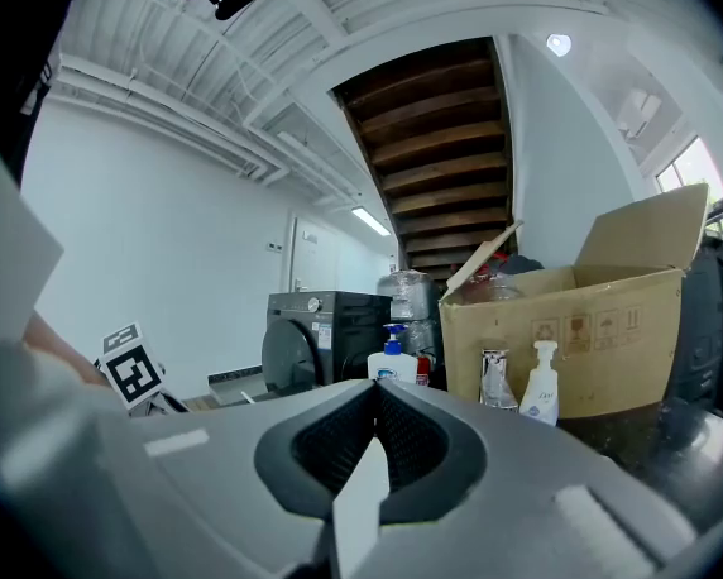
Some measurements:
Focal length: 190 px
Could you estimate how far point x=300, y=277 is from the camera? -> 2.56 metres
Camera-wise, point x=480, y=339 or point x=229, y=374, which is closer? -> point x=480, y=339
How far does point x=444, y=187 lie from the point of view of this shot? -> 1.60 metres
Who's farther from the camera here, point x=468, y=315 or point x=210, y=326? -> point x=210, y=326
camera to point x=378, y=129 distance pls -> 1.29 metres
